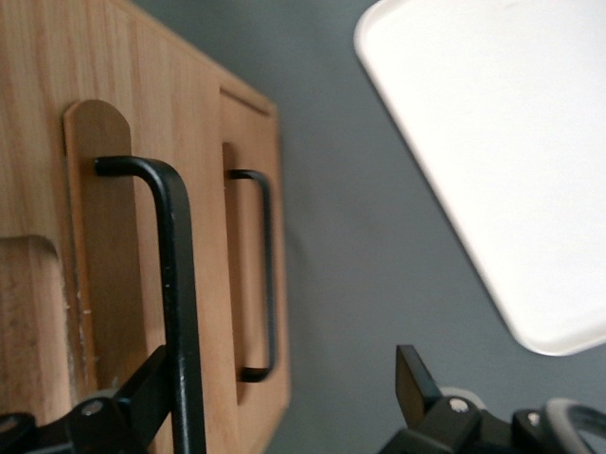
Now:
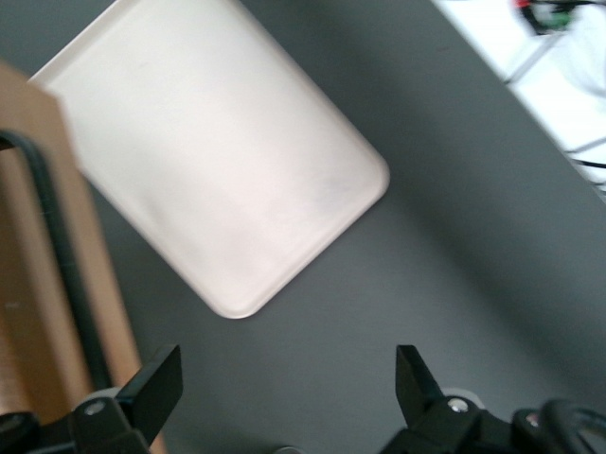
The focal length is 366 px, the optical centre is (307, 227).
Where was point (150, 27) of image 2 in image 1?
out of view
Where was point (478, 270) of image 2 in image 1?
out of view
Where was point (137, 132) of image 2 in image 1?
[482, 94]
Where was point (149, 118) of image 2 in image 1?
[502, 78]
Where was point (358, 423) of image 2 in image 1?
out of view
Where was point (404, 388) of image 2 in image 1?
on the gripper
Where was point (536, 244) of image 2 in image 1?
out of view
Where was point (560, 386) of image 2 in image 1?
out of view
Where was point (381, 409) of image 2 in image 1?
out of view
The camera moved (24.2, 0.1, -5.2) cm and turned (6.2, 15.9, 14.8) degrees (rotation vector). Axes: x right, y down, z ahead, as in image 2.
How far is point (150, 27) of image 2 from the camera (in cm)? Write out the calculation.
Same point in image 1: out of view, so can't triangulate
Depth by eye ≈ 44.5 cm
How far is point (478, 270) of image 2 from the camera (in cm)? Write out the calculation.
Same point in image 1: out of view, so can't triangulate
Depth by eye ≈ 47.1 cm
